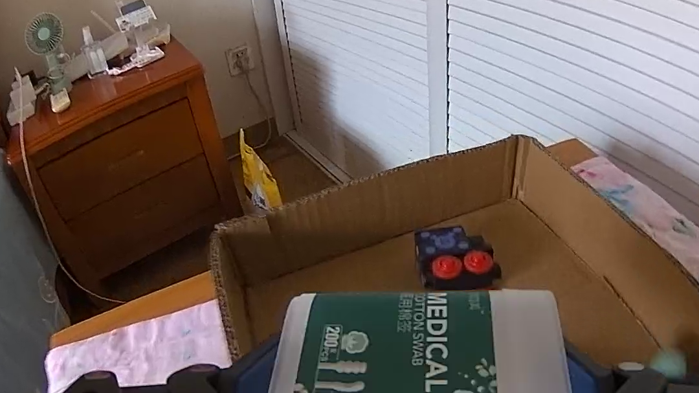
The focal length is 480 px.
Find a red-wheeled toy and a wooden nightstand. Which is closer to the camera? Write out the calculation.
Red-wheeled toy: pixel (450, 258), depth ≈ 32.0 cm
Wooden nightstand: pixel (131, 171), depth ≈ 92.4 cm
Comparison: 32.0 < 92.4
Answer: red-wheeled toy
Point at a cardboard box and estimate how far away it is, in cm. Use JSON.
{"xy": [626, 302], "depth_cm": 31.4}
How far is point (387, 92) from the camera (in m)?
1.016
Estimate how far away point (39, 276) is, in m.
0.721
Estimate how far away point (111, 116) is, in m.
0.828
